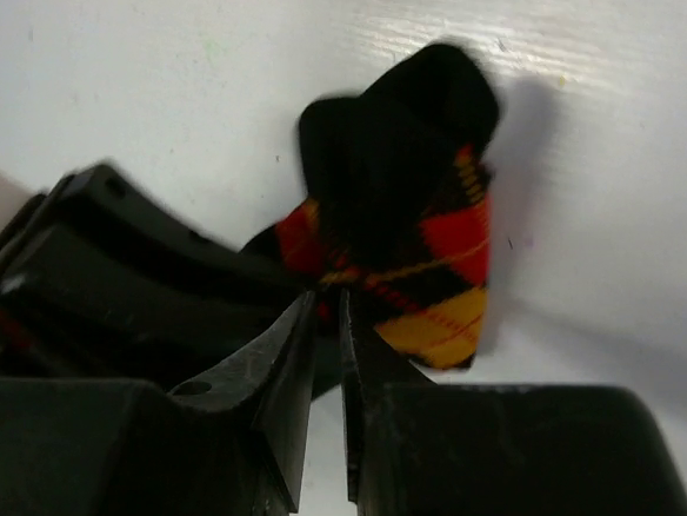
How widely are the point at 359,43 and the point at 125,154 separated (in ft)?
0.639

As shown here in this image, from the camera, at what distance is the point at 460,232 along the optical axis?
147mm

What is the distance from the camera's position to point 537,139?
0.152 metres

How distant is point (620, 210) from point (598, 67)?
44 millimetres

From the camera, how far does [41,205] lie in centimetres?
14.6

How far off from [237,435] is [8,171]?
0.490m

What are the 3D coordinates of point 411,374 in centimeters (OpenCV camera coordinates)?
(1.2, 2.1, 8.5)

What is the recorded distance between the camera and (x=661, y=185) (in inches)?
5.31

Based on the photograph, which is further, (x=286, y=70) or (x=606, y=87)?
(x=286, y=70)

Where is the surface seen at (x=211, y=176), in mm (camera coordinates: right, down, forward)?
(-74, -46, 256)

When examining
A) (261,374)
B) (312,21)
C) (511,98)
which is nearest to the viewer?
(261,374)

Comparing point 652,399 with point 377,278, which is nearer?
point 652,399

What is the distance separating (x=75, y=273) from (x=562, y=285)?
153mm

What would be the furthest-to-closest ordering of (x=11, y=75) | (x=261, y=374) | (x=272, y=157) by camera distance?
(x=11, y=75) → (x=272, y=157) → (x=261, y=374)

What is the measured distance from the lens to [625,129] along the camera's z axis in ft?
0.449

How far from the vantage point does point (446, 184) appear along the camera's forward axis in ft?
0.453

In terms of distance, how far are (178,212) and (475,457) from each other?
0.277 metres

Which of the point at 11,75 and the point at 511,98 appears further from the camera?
the point at 11,75

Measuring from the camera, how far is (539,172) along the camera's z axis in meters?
0.154

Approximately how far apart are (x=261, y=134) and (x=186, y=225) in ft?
0.253

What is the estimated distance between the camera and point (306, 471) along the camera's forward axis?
0.260 meters

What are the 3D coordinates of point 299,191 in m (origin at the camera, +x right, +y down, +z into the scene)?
(-0.021, -0.032, 0.220)

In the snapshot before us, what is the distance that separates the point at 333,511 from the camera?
0.832 ft
